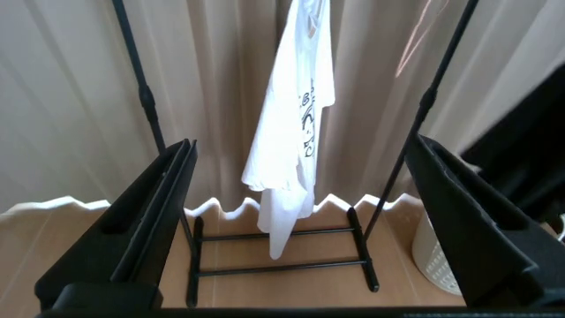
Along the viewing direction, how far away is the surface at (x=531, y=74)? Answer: approximately 103.3 centimeters
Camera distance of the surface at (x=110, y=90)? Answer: approximately 97.4 centimeters
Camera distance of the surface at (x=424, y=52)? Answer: approximately 97.6 centimeters
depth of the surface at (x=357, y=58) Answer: approximately 96.4 centimeters
